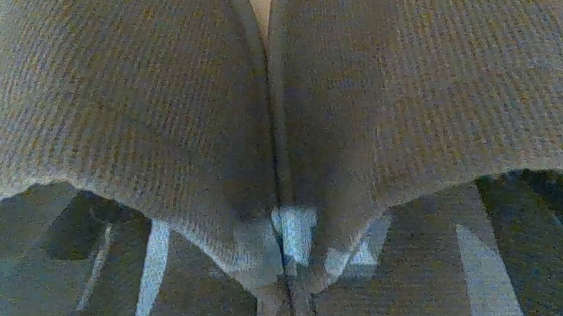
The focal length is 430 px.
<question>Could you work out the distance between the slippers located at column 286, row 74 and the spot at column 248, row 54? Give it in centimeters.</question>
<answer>1.4 cm.</answer>
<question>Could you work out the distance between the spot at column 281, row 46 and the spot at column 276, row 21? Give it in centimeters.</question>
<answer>1.1 cm.</answer>
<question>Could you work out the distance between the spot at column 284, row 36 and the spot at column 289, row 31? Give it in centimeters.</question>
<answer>0.3 cm.</answer>
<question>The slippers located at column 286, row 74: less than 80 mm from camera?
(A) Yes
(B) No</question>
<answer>B</answer>
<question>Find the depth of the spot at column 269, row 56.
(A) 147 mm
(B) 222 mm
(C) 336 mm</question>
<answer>A</answer>
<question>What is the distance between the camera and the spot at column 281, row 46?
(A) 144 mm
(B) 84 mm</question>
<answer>A</answer>
